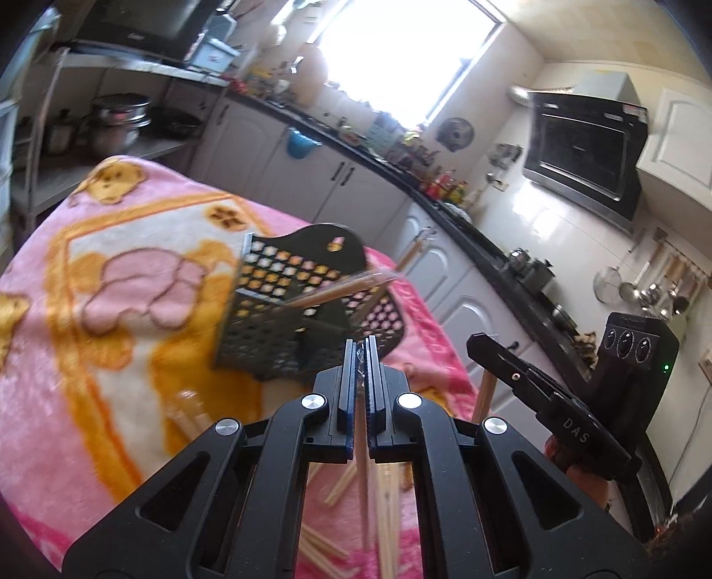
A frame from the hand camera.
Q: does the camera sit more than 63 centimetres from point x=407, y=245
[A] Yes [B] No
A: [A] Yes
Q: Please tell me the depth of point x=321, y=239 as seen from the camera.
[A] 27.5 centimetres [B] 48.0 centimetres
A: [A] 27.5 centimetres
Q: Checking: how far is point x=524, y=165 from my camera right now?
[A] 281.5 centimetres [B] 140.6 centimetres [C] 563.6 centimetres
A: [B] 140.6 centimetres
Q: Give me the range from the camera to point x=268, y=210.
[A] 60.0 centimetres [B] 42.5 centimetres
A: [A] 60.0 centimetres
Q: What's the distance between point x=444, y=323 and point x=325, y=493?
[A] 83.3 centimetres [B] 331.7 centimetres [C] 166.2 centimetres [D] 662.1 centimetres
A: [A] 83.3 centimetres
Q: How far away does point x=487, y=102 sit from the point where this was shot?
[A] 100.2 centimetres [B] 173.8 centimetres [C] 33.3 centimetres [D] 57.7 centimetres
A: [B] 173.8 centimetres
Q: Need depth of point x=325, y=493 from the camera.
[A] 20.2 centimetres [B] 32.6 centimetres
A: [A] 20.2 centimetres
